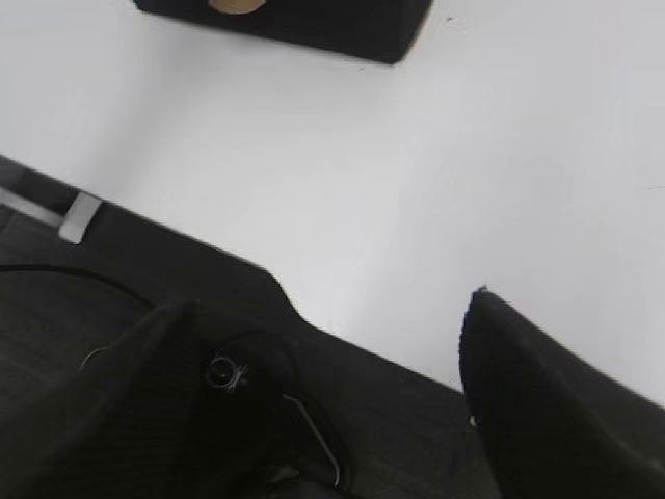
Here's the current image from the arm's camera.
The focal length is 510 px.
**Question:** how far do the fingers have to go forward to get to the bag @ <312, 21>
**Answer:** 299 mm

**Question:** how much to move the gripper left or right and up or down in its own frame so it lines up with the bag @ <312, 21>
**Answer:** Left: 7 mm and up: 58 mm

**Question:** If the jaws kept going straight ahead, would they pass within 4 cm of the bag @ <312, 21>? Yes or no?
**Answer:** No

